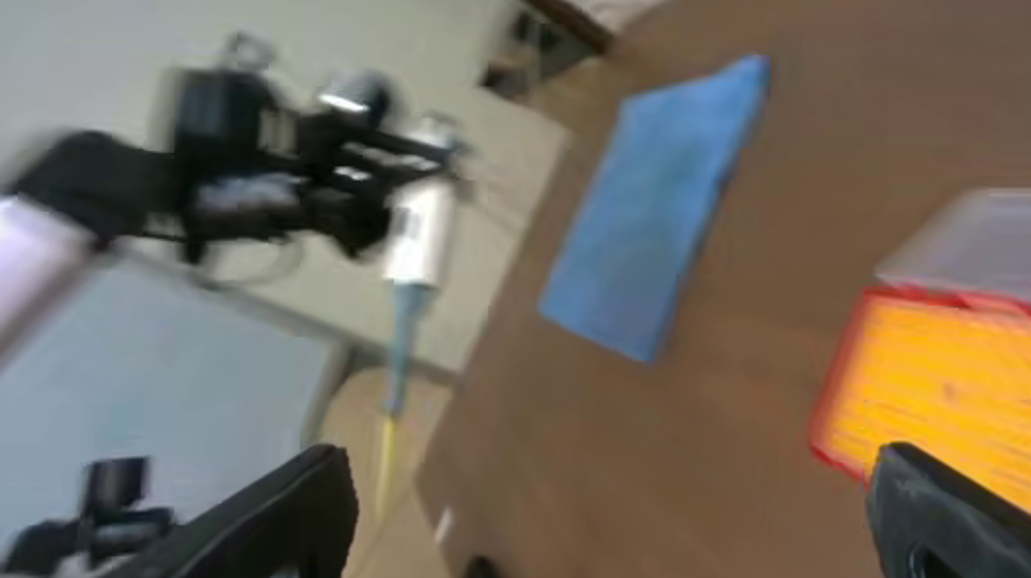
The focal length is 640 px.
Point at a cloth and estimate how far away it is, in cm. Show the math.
Position in the image: (653, 210)
Endpoints: (593, 340), (701, 79)
Apparent size = sqrt((701 - 593)^2 + (340 - 79)^2) = 282 px
Real size: about 30.2 cm
Depth = focal length * real size / apparent size = 640 * 30.2 / 282 = 68.5 cm
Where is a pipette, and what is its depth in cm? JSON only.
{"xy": [420, 241], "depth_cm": 43.9}
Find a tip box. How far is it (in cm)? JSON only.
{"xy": [1016, 418], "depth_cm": 23.3}
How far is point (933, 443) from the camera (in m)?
0.25
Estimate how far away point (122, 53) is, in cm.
146.5
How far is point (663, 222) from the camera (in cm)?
64.0
